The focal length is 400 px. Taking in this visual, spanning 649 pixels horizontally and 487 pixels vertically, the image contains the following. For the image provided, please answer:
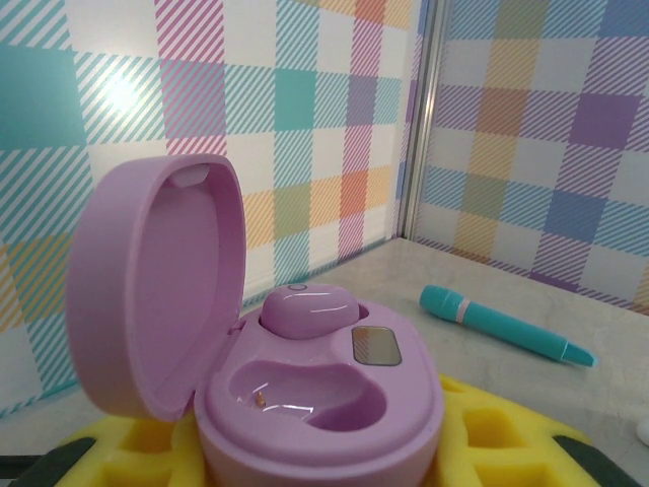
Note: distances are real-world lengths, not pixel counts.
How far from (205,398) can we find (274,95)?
567 millimetres

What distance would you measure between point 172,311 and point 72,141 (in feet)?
1.328

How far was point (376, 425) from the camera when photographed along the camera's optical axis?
0.187ft

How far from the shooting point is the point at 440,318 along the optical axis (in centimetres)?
61.1

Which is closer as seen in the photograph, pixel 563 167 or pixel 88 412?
pixel 88 412

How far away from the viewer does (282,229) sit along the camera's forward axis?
2.187 ft

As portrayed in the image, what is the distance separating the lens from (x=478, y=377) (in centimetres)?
48.8

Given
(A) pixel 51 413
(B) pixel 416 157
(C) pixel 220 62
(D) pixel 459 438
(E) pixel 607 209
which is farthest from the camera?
(B) pixel 416 157

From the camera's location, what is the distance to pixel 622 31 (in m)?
0.648

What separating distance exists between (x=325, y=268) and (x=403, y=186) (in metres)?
0.307

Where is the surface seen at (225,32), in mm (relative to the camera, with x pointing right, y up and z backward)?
(-116, 263, -492)

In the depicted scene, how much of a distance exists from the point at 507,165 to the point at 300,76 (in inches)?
18.70

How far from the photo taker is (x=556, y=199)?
0.771m

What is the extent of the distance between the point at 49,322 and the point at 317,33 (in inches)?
20.92

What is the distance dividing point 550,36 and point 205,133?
64.3 cm

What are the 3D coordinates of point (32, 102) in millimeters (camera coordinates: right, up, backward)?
(-265, 132, -365)

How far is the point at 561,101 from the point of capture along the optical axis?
72.6cm

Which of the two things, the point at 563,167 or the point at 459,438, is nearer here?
the point at 459,438

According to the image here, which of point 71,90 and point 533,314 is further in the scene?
point 533,314

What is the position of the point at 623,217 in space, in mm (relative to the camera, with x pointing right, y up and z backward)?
(546, 49, -706)

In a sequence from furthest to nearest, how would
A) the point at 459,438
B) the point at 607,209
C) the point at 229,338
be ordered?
the point at 607,209 > the point at 229,338 > the point at 459,438

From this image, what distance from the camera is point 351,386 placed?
6.9 centimetres

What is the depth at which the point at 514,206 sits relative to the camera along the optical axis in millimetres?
824
